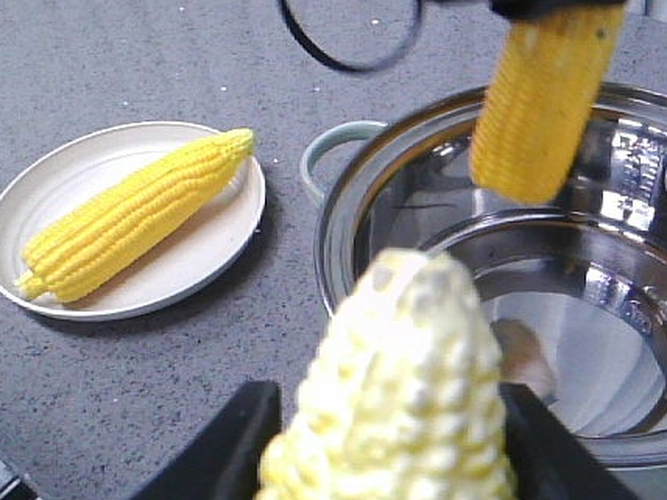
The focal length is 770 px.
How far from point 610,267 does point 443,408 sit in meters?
0.38

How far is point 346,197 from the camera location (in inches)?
14.77

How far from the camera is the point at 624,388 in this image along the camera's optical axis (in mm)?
401

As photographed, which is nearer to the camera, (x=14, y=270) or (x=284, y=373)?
(x=284, y=373)

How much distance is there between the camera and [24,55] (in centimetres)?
76.3

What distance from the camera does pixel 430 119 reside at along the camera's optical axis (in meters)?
0.42

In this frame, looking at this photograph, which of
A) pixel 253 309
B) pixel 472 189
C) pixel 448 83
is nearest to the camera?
pixel 472 189

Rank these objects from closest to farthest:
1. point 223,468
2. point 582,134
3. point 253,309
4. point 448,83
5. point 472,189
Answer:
point 223,468, point 582,134, point 472,189, point 253,309, point 448,83

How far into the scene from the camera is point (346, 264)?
1.122ft

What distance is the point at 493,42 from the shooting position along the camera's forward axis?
27.17 inches

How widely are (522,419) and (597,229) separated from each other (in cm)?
35.6

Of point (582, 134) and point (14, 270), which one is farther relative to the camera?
point (14, 270)

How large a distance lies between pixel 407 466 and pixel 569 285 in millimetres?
385

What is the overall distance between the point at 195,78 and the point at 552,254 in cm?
39.3

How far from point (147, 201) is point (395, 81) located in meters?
0.26

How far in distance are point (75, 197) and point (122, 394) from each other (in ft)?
0.62

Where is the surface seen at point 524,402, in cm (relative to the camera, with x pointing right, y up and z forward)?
(2.7, -2.1, 10.7)

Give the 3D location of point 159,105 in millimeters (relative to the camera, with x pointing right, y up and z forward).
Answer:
(-150, 126, 680)

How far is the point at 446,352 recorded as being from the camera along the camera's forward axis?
0.09 metres

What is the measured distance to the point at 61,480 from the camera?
0.43 m

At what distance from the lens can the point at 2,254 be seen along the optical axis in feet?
1.78

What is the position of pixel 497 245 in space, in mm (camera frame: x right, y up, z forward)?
(98, 3, 455)
